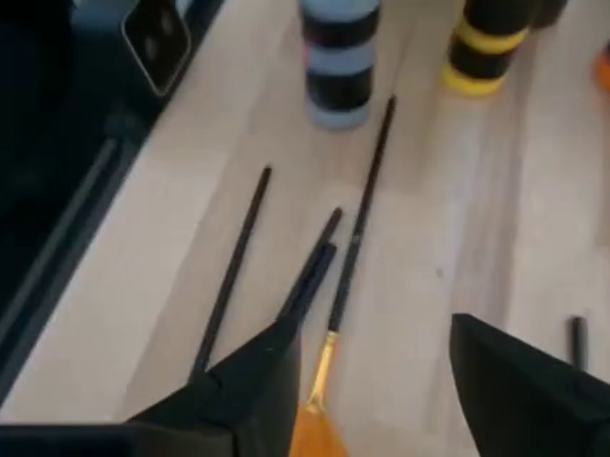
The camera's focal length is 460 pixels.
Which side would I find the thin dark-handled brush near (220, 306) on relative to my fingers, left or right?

left

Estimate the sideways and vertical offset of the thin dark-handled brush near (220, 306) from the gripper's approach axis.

5.5 centimetres to the left / 2.9 centimetres down

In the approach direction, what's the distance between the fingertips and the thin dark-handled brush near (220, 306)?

7.1 centimetres

